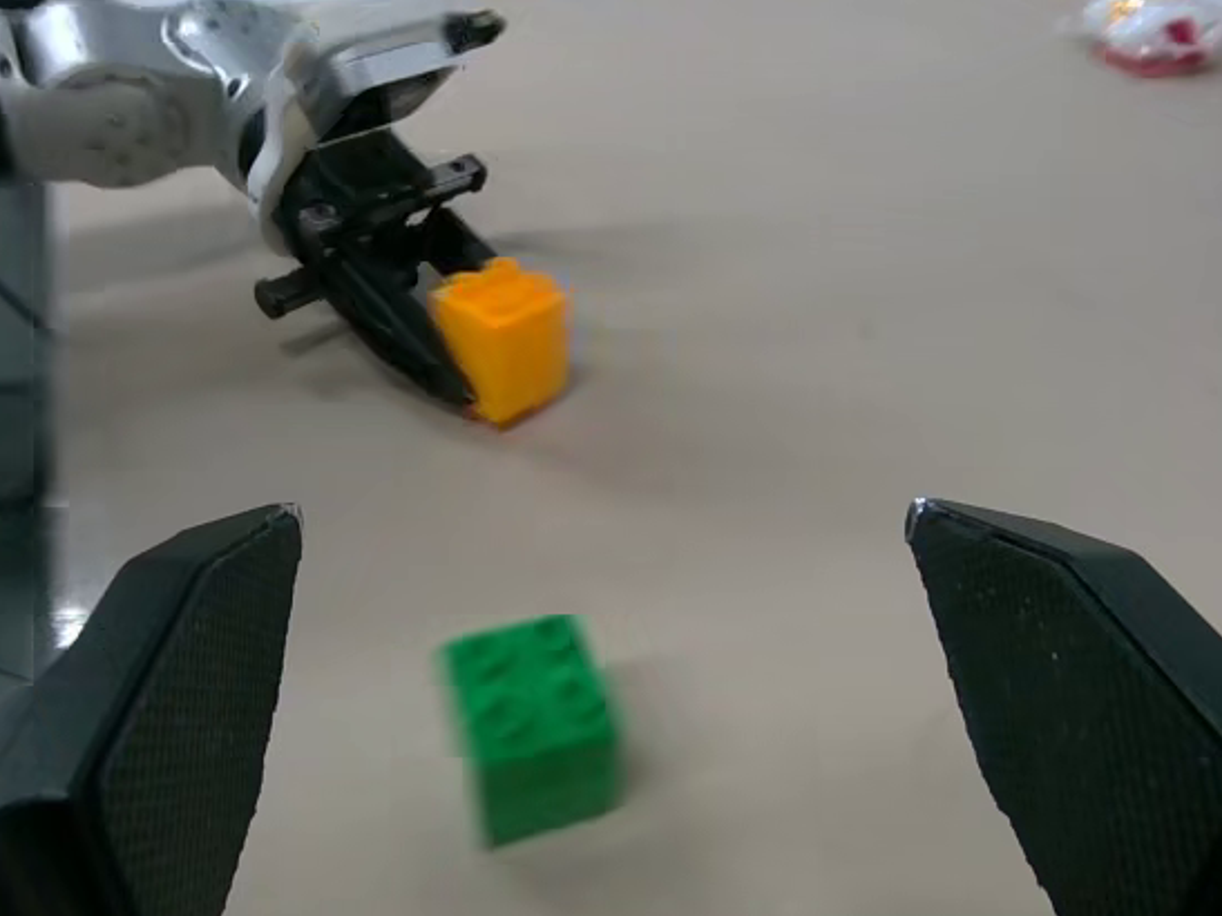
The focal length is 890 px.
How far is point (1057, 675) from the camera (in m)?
0.075
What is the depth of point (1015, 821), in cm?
8.1
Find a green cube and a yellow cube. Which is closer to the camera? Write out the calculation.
Green cube: pixel (526, 687), depth ~ 17.9 cm
Yellow cube: pixel (501, 313), depth ~ 27.4 cm
Compare the depths: 17.9 < 27.4
Closer to the camera: green cube
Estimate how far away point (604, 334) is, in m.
0.331
